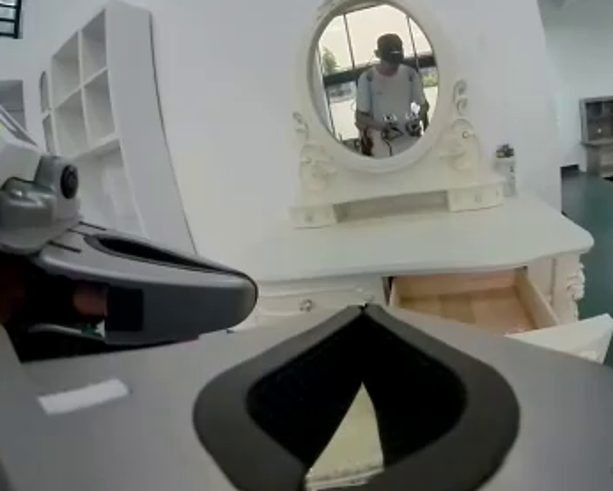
Prompt: What's the distance to pixel (470, 6) from the camera position? Use a full sentence.
Response: From the look of it, pixel (470, 6) is 532 millimetres from the camera.

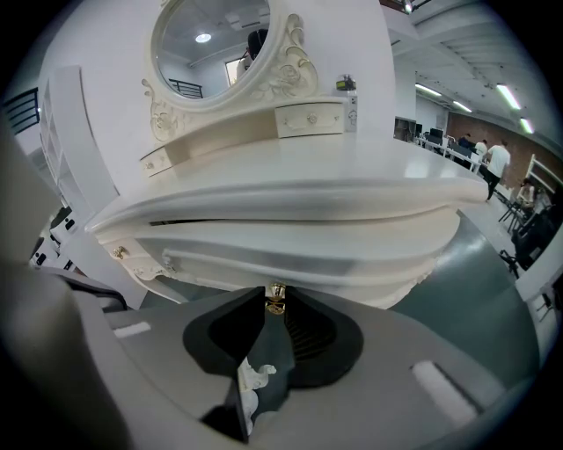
Prompt: What's the distance to pixel (283, 107) from the camera position? Use a full sentence.
Response: From the look of it, pixel (283, 107) is 261 millimetres from the camera.

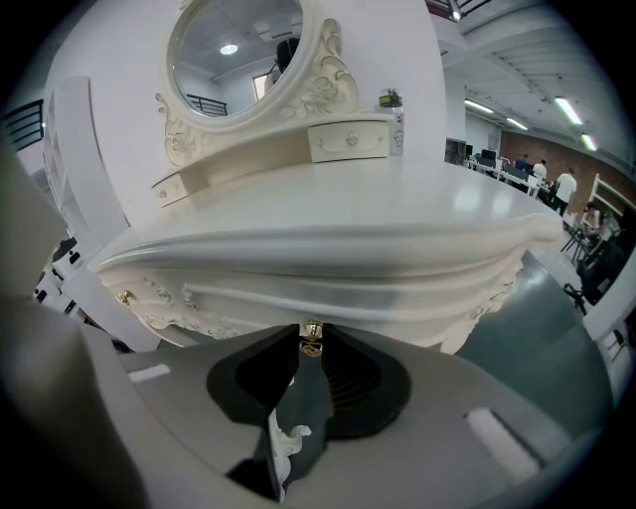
Prompt: What's the distance to pixel (374, 310) from the camera position? Use a full sentence.
Response: From the look of it, pixel (374, 310) is 97 millimetres from the camera.

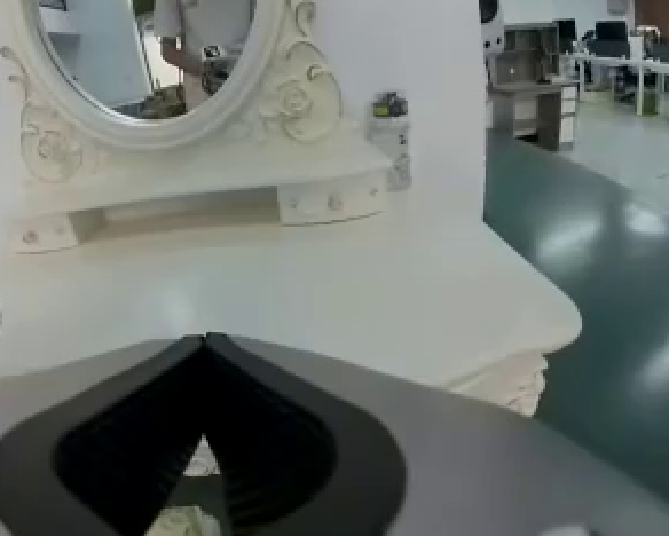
Prompt: What's the distance to pixel (367, 221) from the camera position? Use a full sentence.
Response: From the look of it, pixel (367, 221) is 571 millimetres from the camera.

